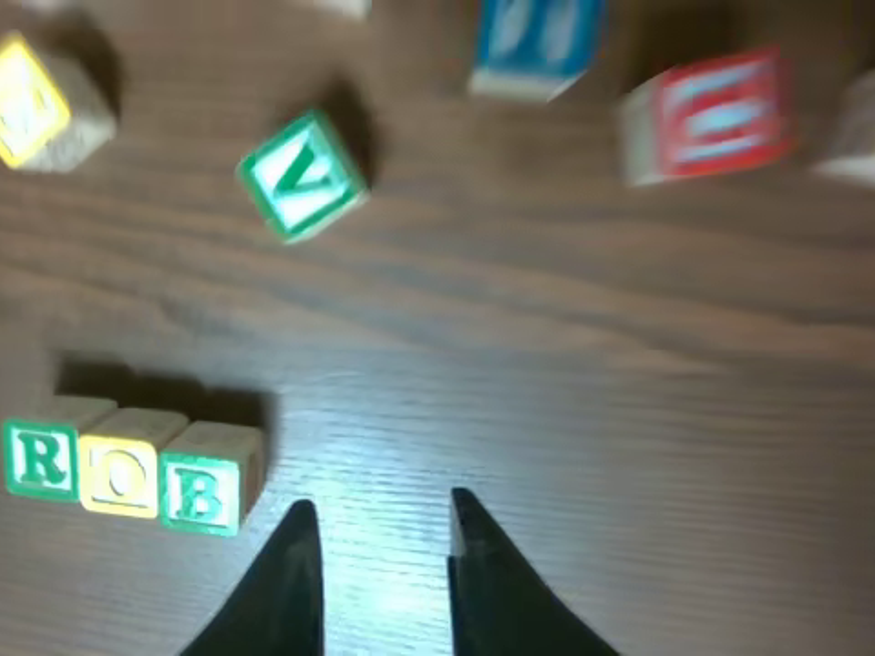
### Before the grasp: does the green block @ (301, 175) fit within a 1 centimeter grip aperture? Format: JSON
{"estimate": false}

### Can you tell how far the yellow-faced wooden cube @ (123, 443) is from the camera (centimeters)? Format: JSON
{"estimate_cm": 21.2}

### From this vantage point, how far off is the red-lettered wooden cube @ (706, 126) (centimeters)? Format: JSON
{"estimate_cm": 16.6}

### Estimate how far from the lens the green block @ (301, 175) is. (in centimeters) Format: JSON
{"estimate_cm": 18.4}

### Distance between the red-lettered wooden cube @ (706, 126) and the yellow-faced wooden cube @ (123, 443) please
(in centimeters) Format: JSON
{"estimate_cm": 21.3}

